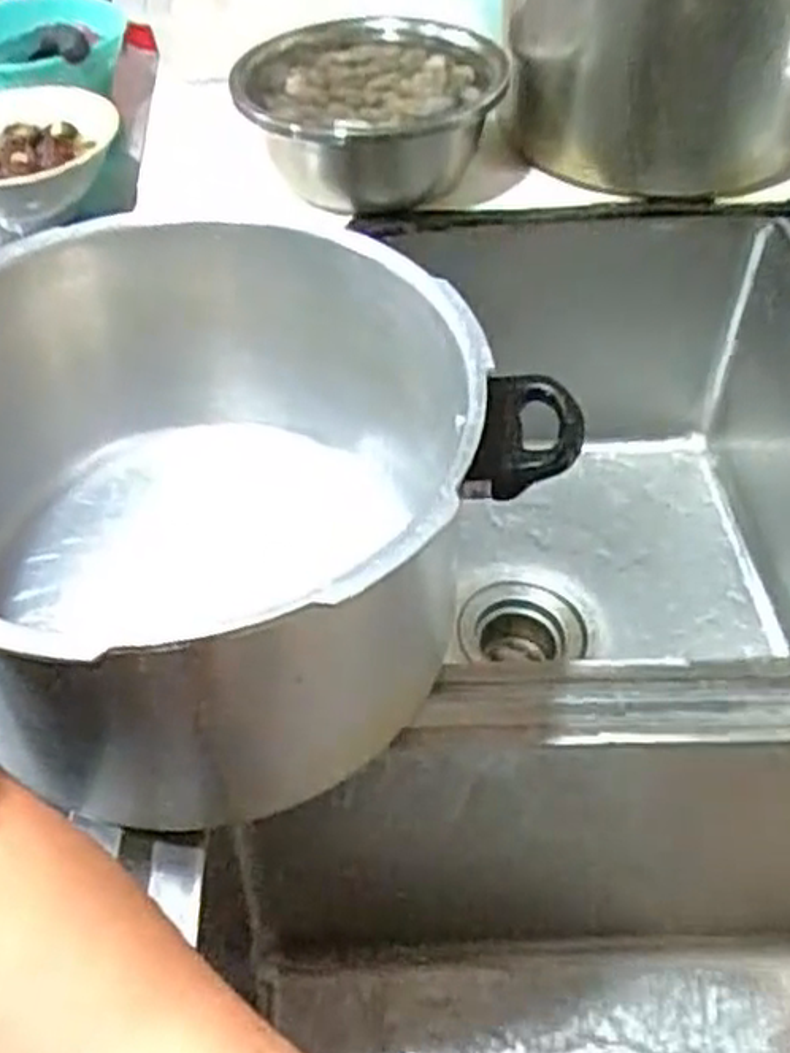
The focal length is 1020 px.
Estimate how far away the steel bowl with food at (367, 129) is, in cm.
90.1
